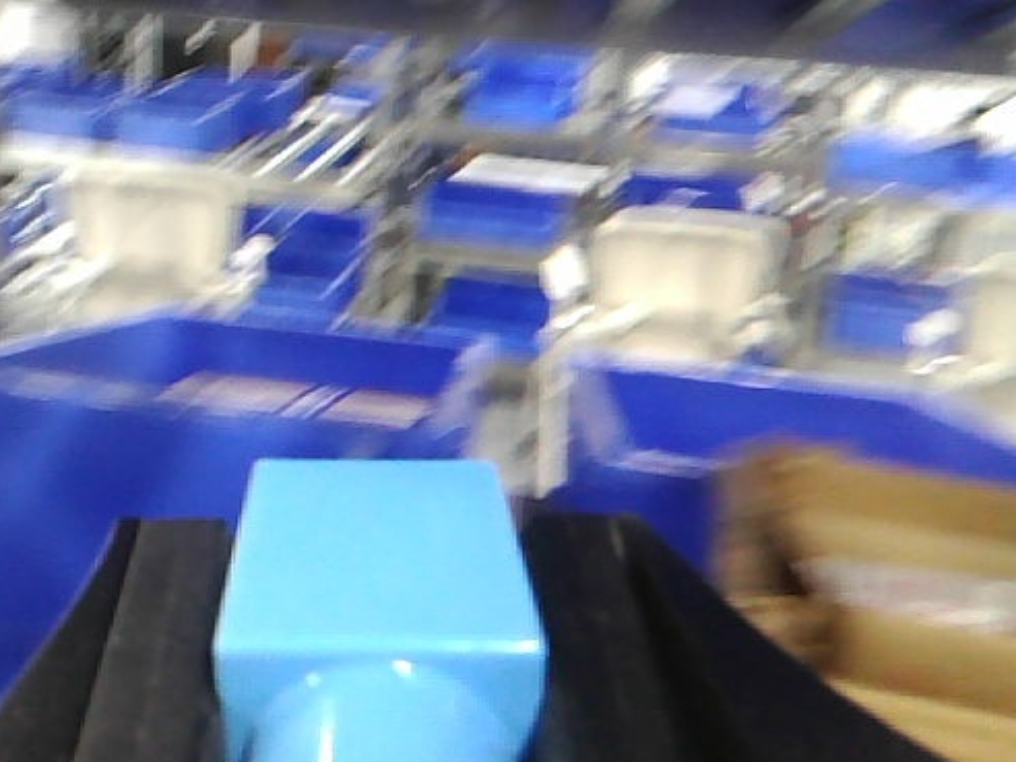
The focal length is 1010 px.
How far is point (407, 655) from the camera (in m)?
0.088
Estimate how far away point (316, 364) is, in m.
1.036
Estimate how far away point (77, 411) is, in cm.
60.5
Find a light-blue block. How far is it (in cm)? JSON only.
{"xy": [383, 645], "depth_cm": 8.8}
